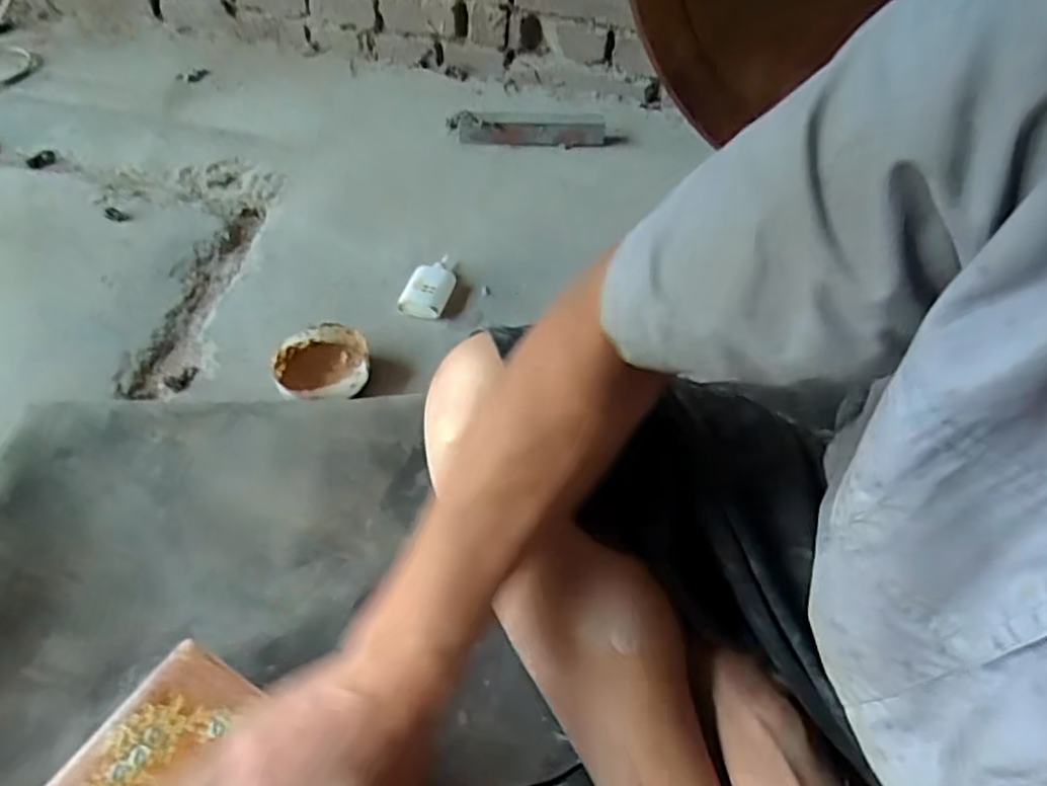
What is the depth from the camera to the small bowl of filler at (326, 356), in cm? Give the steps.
Edges: (271, 361), (370, 361)
Actual size parallel to the image plane ≈ 10.4 cm
Apparent size = 370 - 271 = 99 px
Focal length ≈ 670 px
Distance from the camera = focal length * actual size / apparent size = 670 * 10.4 / 99 = 70.4 cm
